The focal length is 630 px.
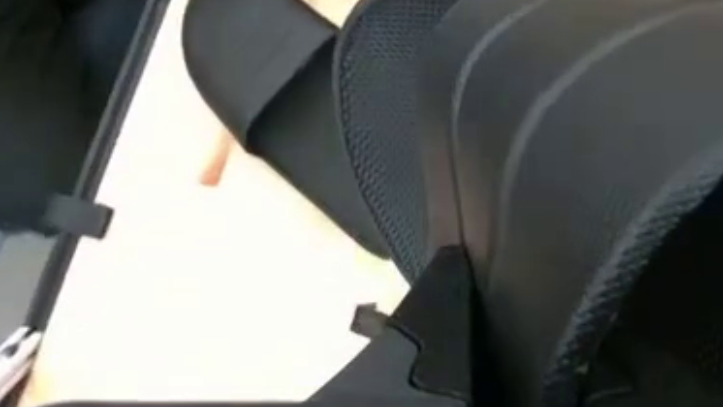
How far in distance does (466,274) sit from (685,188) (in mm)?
39

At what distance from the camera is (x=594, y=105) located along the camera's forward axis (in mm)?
76

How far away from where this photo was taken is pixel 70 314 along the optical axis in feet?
1.637

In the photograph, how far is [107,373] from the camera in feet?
1.589

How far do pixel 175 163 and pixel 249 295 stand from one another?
4.62 inches

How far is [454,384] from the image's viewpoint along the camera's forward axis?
6.1 centimetres

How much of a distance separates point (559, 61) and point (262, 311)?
39.5 centimetres

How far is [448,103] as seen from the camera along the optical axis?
121 mm

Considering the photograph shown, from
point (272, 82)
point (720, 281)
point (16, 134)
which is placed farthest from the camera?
point (16, 134)

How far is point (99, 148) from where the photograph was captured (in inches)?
20.05

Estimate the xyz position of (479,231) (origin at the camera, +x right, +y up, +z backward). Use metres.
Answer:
(0.018, -0.004, -0.095)

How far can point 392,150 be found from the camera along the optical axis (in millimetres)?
153

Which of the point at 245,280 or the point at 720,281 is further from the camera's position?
the point at 245,280

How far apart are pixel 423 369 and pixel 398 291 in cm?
37.5

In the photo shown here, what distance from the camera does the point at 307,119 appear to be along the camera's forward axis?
1.418ft

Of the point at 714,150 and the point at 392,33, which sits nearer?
the point at 714,150

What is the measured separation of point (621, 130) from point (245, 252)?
1.365 ft

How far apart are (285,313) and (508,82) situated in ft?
1.235

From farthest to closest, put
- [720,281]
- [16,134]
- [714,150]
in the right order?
[16,134]
[720,281]
[714,150]

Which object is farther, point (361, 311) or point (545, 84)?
point (361, 311)

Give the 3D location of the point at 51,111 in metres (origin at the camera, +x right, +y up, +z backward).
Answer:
(-0.389, 0.118, -0.821)

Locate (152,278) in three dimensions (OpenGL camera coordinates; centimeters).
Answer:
(-15.3, -5.4, -48.5)

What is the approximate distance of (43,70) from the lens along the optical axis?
0.825m
